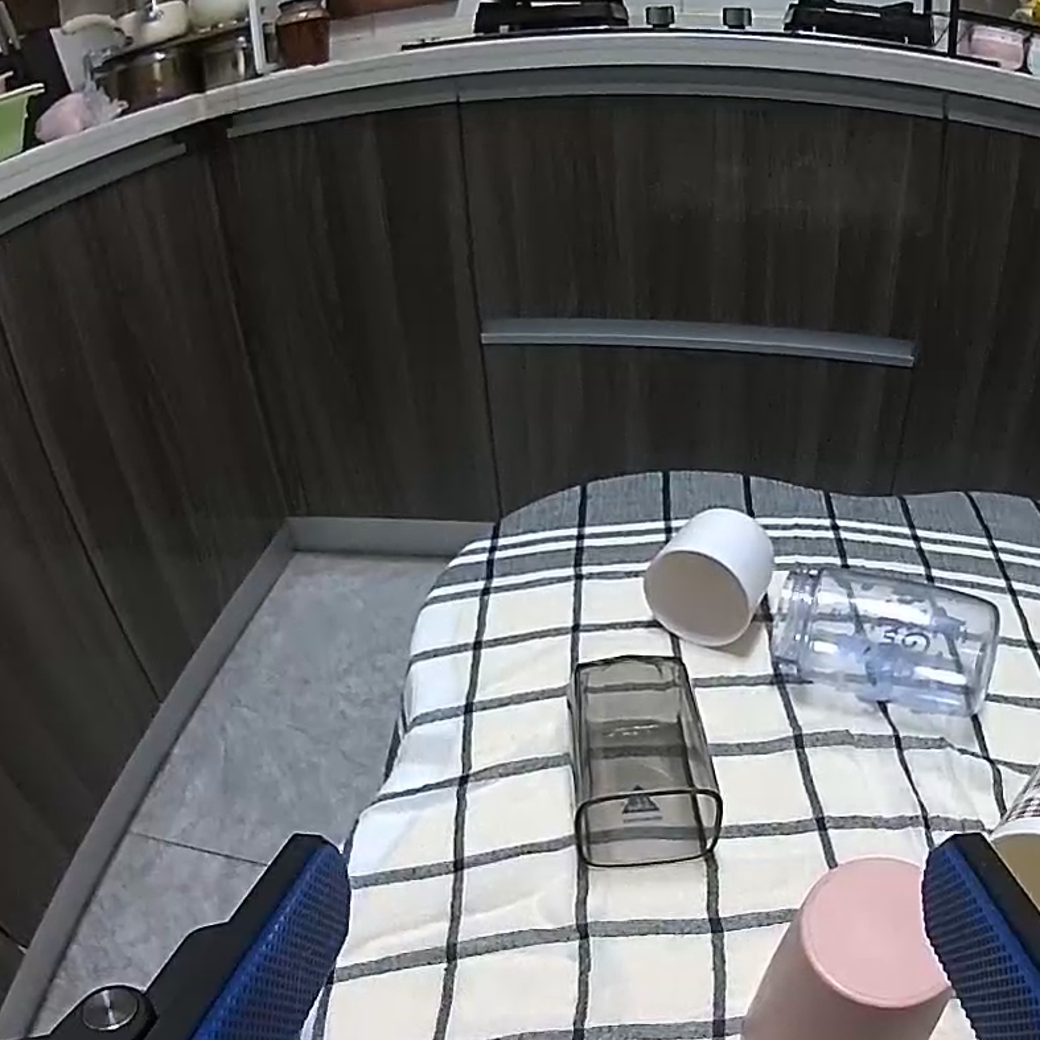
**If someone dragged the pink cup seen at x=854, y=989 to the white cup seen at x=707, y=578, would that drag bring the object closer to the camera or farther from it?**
farther

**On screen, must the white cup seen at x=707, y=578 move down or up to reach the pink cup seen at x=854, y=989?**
down

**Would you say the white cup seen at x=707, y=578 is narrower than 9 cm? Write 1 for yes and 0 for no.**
1

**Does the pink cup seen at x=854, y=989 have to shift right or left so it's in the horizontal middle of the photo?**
left

